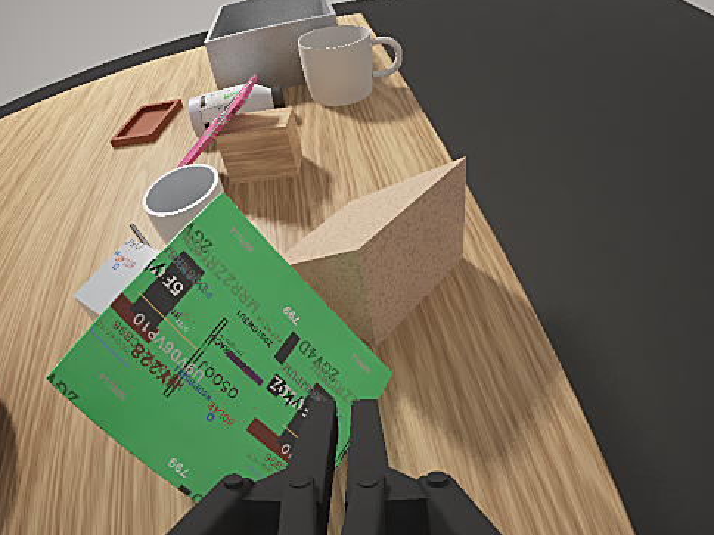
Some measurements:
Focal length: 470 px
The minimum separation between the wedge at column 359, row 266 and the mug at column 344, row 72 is 21 cm.
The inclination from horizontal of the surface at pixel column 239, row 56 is 90 deg.
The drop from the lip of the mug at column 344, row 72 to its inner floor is 8 cm.
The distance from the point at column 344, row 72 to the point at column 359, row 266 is 38 cm.
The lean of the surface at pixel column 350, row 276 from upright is 0 deg.
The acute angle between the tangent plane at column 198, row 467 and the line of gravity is 38 deg.
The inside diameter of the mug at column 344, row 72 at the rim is 9 cm.
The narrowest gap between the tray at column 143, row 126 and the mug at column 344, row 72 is 22 cm.
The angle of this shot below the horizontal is 46 deg.
